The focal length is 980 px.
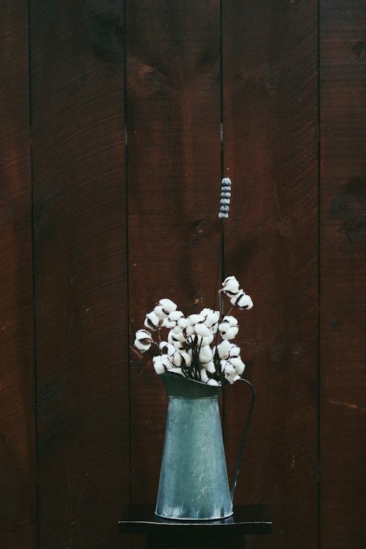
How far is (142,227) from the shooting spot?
7.91 ft

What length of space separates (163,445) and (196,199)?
1.97 feet

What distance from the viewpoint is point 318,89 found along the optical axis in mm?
2415

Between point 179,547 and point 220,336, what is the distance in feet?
1.66

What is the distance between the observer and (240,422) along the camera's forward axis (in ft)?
7.83

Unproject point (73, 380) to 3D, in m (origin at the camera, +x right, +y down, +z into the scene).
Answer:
(-0.27, 0.26, 2.40)

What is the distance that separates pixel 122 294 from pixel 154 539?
2.14 ft

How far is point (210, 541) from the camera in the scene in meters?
2.00

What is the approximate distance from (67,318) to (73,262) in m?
0.14

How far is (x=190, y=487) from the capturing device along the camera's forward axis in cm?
200

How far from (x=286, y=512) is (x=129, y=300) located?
648 millimetres

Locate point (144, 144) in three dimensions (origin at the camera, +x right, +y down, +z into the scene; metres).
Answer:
(-0.09, -0.31, 2.42)

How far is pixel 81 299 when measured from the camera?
241cm

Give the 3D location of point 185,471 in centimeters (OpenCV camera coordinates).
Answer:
(1, 40, 200)

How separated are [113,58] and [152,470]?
3.27 ft

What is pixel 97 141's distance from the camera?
7.94 feet

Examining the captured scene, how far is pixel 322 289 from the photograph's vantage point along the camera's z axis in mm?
2396

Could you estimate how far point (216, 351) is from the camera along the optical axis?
2067 millimetres
